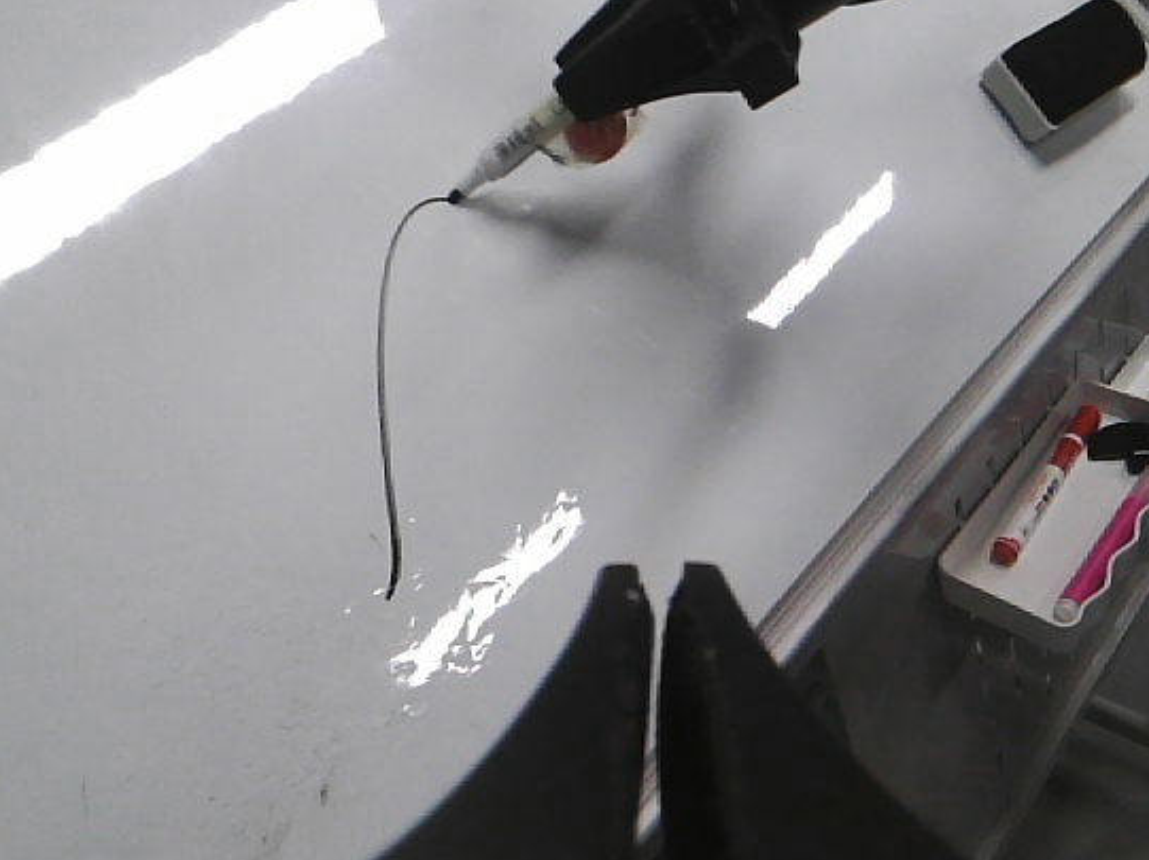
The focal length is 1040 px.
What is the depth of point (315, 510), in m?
0.381
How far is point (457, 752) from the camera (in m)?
0.373
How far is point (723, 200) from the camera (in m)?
0.497
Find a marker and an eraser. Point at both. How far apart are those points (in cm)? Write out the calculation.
Marker: pixel (1045, 485), depth ≈ 66.5 cm
Eraser: pixel (1088, 54), depth ≈ 62.0 cm
Gap in the image plane ≈ 26.0 cm
Depth gap = 66.5 - 62.0 = 4.5 cm
Distance = √(gap in the image plane² + depth gap²) = √(26.0² + 4.5²) = 26.4 cm
